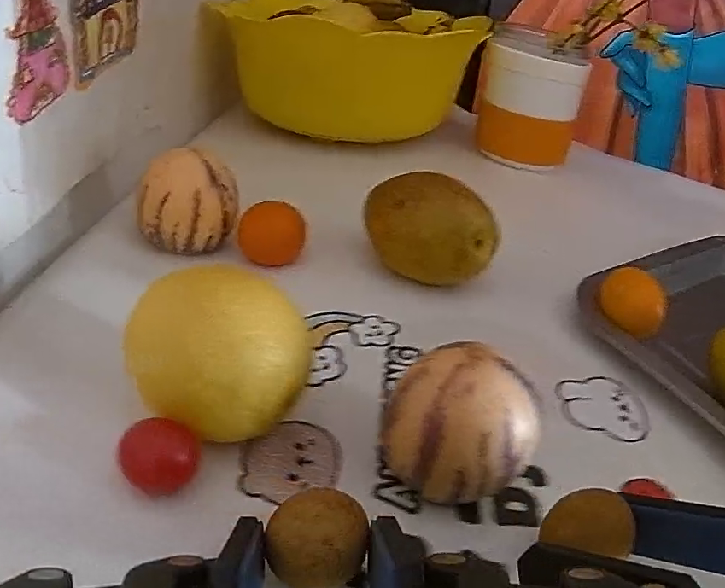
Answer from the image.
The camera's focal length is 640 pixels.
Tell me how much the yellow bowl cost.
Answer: I can't tell what the yellow bowl cost from a photo.
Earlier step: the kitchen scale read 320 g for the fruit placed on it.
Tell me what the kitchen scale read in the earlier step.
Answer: 320 g
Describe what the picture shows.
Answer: A gripper reaches over a white table with cartoon prints, where assorted fruits are spread out in front of a large bowl and a cup, with a tray off to the right.
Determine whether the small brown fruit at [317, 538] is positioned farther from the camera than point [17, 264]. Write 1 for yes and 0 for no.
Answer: 0
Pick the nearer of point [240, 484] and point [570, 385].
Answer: Point [240, 484].
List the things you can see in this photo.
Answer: I can see various round and oval fruits, a yellow bowl, a white and orange cup holding a sprig, a dark tray and part of a gripper.
